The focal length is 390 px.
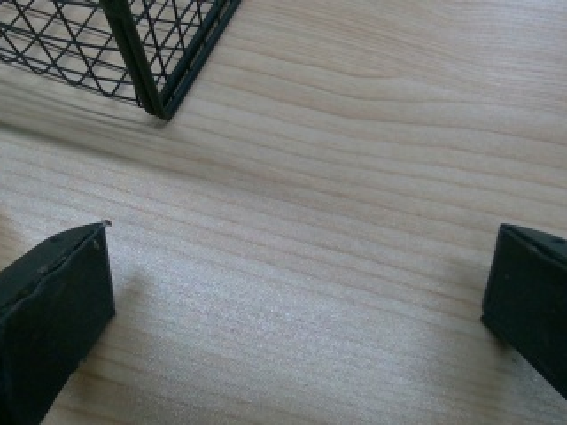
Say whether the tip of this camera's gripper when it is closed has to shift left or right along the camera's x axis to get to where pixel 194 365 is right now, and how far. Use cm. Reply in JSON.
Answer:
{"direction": "left", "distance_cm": 2.4}

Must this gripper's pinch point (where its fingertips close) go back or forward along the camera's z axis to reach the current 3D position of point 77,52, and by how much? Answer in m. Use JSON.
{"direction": "forward", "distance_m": 0.019}

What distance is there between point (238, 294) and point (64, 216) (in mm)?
54

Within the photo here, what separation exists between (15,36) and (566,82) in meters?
0.195

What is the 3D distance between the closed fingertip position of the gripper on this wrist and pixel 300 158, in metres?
0.023

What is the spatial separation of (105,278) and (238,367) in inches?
1.42

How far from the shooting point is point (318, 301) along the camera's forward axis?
97mm

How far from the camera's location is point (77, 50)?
0.436 ft

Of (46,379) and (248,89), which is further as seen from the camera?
(248,89)

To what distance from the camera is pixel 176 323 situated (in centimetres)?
9.3

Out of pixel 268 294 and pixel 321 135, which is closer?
pixel 268 294

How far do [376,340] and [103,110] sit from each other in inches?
4.20

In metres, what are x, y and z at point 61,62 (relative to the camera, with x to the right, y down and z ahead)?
(-0.078, -0.053, 0.130)

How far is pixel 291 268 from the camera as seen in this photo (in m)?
0.100

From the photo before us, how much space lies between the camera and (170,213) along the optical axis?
0.106m

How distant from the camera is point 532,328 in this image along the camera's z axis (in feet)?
0.240

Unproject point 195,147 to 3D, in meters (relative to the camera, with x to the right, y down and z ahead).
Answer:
(-0.027, -0.020, 0.116)

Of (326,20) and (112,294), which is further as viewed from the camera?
(326,20)

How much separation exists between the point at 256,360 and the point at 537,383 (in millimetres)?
64

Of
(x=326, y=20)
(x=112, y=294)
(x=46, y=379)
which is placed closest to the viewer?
(x=46, y=379)

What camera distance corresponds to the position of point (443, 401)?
0.088 metres

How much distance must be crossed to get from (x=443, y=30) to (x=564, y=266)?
0.359ft

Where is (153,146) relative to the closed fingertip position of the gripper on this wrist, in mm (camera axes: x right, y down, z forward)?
(-43, -27, 4)

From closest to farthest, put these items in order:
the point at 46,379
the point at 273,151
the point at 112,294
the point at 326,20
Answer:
the point at 46,379 → the point at 112,294 → the point at 273,151 → the point at 326,20

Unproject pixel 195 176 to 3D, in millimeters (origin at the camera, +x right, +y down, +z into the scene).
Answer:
(-26, -11, 112)

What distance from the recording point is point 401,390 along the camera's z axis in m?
0.088

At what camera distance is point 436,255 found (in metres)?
0.104
